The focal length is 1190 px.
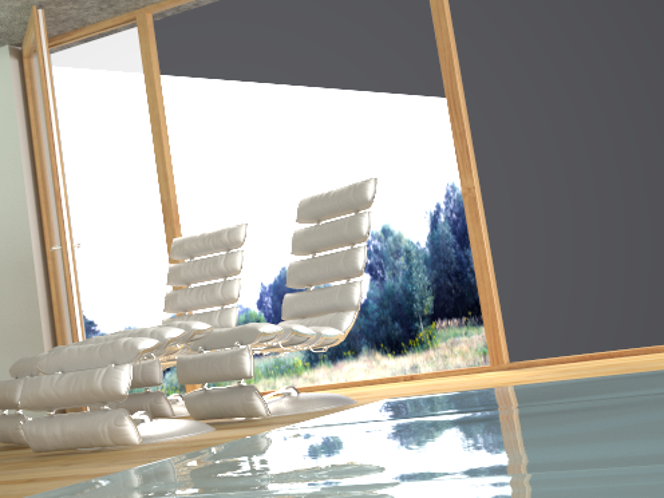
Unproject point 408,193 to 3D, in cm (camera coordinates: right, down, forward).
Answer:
(41, -30, 648)

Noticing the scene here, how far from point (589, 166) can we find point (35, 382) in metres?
3.05

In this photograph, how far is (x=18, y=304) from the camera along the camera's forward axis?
7.48 metres

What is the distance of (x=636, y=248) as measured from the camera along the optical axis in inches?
235

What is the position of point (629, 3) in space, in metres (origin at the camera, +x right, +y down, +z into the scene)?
(1.46, -1.21, 5.98)

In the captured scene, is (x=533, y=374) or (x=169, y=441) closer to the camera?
(x=169, y=441)

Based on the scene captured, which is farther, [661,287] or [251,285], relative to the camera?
[251,285]

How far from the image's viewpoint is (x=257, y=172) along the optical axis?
689 cm

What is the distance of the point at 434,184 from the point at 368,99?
607 millimetres

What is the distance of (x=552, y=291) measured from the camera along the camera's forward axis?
20.2ft

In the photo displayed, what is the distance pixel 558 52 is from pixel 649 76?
465mm

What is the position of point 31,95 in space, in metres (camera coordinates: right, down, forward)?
(-1.93, -0.98, 7.44)

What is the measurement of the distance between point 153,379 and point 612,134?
2559 millimetres

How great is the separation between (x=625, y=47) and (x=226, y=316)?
7.96 ft

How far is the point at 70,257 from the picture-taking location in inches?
263

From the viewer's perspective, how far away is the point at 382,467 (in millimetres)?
2668

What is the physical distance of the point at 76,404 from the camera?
4331 mm

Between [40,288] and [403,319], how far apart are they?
2.43m

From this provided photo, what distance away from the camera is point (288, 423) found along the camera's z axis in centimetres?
445

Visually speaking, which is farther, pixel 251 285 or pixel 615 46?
pixel 251 285

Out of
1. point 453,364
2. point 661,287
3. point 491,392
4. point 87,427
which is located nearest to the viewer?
point 87,427

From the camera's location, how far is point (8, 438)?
203 inches

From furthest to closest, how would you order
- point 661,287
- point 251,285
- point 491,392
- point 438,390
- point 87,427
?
point 251,285 → point 661,287 → point 438,390 → point 491,392 → point 87,427
